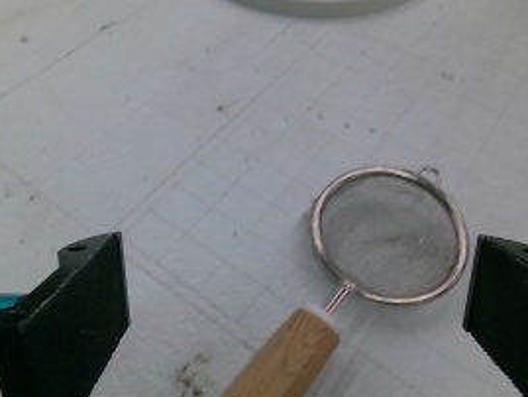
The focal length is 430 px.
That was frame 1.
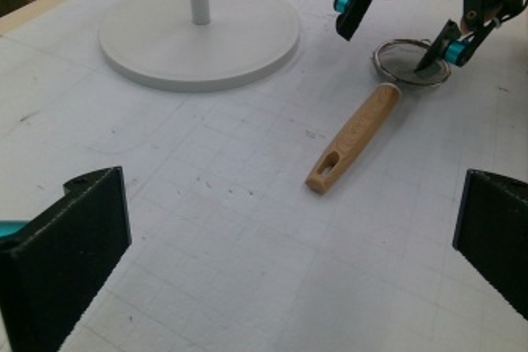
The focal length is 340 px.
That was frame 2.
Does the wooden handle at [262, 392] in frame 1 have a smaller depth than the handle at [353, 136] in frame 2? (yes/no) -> Yes
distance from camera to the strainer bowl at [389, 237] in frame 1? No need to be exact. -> 8 inches
